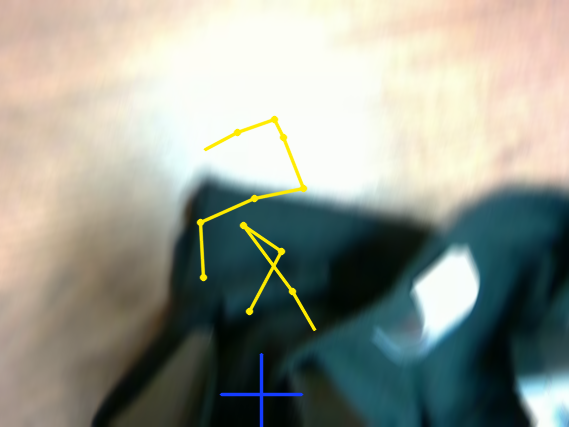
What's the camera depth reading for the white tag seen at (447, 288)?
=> approx. 18cm
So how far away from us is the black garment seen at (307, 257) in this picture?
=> approx. 20cm
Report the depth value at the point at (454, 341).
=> approx. 19cm
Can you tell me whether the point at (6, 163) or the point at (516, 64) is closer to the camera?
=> the point at (6, 163)
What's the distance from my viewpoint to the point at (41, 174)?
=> approx. 18cm
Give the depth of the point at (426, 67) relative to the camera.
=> approx. 23cm
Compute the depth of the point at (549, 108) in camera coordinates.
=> approx. 25cm
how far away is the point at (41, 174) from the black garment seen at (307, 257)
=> approx. 14cm
